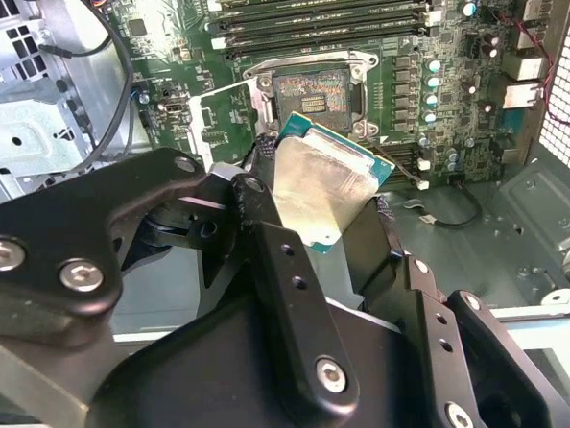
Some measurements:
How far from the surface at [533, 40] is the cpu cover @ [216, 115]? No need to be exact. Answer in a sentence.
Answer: Taking depth into account, the cpu cover @ [216, 115] and the surface at [533, 40] are 23 centimeters apart.
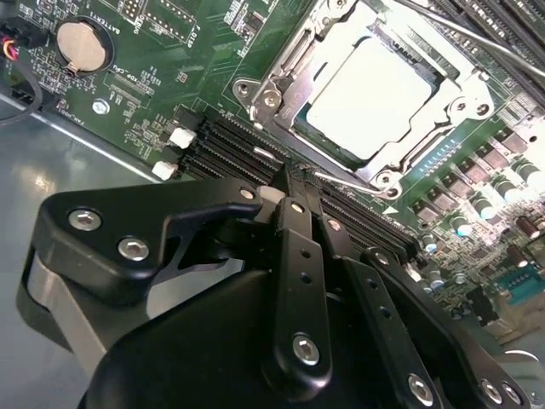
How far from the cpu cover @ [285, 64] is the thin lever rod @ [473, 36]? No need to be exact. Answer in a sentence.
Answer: Taking depth into account, the thin lever rod @ [473, 36] and the cpu cover @ [285, 64] are 8 centimeters apart.
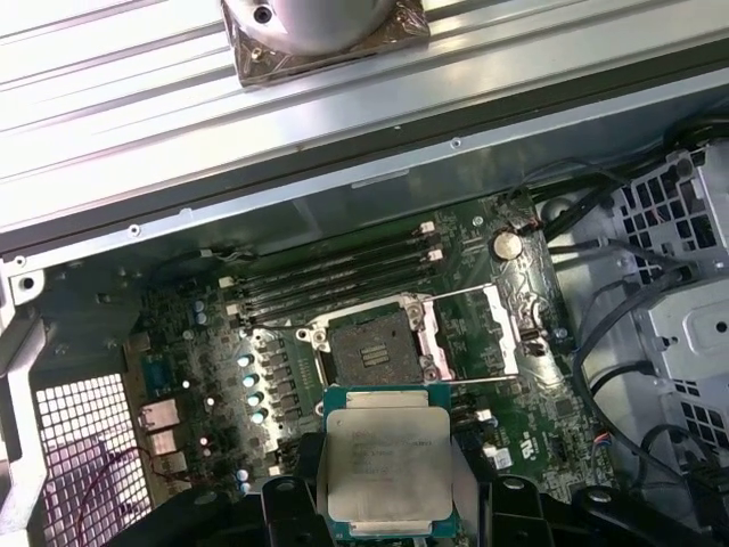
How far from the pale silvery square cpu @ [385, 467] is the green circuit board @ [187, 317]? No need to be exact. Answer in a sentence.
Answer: Taking depth into account, the green circuit board @ [187, 317] and the pale silvery square cpu @ [385, 467] are 23 centimeters apart.
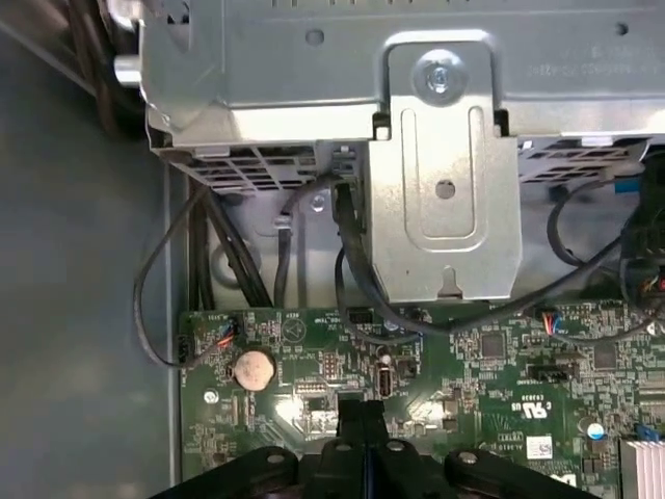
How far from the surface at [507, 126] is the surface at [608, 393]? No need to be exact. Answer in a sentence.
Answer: Taking depth into account, the surface at [608, 393] and the surface at [507, 126] are 16 centimeters apart.
